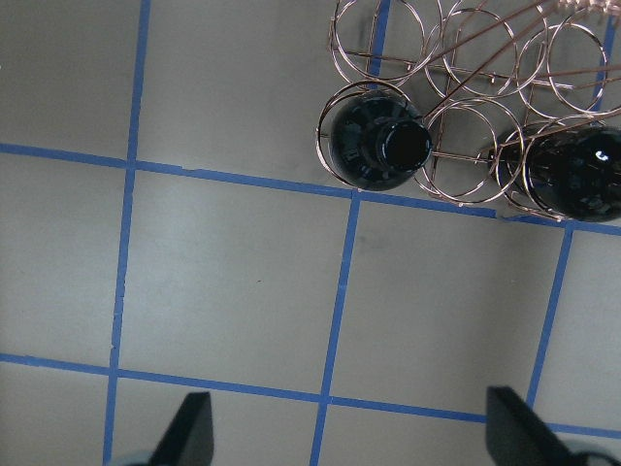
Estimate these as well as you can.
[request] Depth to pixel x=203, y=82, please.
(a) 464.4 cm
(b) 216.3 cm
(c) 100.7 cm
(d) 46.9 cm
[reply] (d) 46.9 cm
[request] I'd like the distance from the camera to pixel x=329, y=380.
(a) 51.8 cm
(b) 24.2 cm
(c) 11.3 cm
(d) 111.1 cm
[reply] (a) 51.8 cm
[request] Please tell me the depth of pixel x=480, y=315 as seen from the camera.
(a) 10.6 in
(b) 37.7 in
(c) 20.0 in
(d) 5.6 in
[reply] (c) 20.0 in
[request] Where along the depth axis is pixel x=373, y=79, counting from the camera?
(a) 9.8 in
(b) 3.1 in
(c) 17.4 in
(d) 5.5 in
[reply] (c) 17.4 in
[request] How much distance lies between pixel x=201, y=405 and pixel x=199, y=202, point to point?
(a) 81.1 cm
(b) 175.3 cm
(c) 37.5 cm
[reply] (c) 37.5 cm
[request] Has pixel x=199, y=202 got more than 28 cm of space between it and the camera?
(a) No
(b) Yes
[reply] (b) Yes
